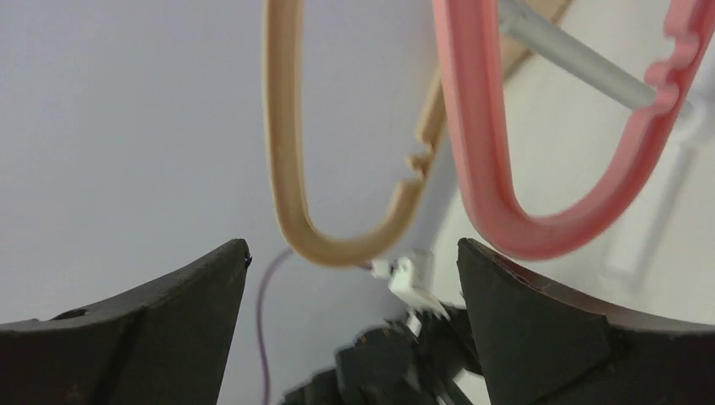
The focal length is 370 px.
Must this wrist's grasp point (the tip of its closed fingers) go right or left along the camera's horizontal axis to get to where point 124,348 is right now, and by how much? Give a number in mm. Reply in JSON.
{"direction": "left", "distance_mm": 43}

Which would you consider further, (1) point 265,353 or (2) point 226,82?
(1) point 265,353

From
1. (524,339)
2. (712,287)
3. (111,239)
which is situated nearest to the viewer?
(524,339)

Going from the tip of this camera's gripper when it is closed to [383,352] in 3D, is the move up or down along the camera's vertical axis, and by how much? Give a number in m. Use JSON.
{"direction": "down", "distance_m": 0.111}

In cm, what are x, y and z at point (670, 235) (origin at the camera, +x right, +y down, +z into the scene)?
(31.9, 3.2, 36.6)

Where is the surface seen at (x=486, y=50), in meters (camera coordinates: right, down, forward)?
(0.045, -0.053, 0.126)

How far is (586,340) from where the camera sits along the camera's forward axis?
66 mm

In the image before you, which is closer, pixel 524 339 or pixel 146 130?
pixel 524 339

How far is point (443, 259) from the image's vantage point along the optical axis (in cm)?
68.0

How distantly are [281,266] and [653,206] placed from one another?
1.870 ft

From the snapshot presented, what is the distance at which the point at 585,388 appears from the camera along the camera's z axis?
2.66 inches

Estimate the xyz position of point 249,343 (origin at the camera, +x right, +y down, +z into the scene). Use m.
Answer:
(-0.210, 0.278, 0.720)

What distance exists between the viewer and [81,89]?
1.725 feet

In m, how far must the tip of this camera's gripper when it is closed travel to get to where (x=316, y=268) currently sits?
0.595

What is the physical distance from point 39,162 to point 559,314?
27.04 inches

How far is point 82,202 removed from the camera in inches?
22.13

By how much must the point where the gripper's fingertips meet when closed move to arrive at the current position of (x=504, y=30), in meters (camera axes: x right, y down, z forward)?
(0.116, -0.149, 0.128)

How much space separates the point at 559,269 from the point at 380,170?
36.5 centimetres

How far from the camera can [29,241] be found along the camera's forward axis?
1.812ft

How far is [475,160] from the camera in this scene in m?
0.136

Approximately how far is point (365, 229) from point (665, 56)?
518mm

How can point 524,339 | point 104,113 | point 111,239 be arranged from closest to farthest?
1. point 524,339
2. point 104,113
3. point 111,239

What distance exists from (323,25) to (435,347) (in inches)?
20.85

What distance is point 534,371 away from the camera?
8.6 centimetres

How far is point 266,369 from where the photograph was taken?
748 millimetres

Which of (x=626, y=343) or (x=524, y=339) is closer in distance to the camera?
(x=626, y=343)

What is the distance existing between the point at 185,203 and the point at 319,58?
0.336 meters
